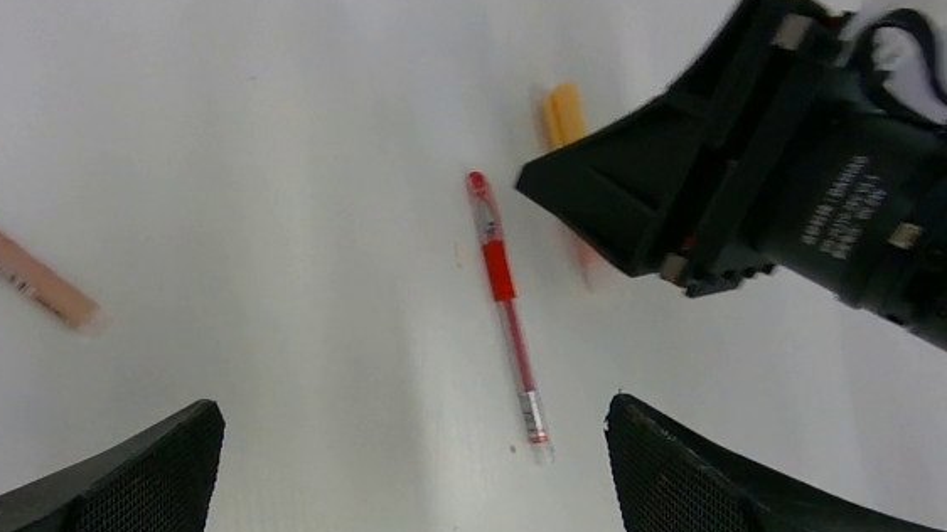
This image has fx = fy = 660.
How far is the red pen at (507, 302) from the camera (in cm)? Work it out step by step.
Real span ≈ 14.9 cm
Edges: (476, 173), (546, 462)
Apparent span = √((546 - 476)² + (462 - 173)²) = 297 px
Depth = focal length · real span / apparent span = 660 · 14.9 / 297 = 33.1 cm
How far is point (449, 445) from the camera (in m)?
0.30
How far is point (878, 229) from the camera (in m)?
0.19
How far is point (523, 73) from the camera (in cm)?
37.1
